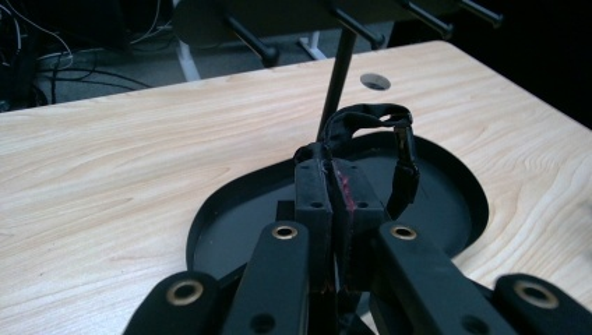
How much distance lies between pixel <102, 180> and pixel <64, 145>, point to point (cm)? 7.1
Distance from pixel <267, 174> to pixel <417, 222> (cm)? 16.0
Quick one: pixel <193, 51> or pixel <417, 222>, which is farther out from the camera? pixel <193, 51>
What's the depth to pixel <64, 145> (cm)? 32.2
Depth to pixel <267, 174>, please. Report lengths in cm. 29.8
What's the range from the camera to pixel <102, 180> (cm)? 29.8
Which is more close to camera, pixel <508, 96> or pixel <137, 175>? pixel <137, 175>
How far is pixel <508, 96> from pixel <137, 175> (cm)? 56.2
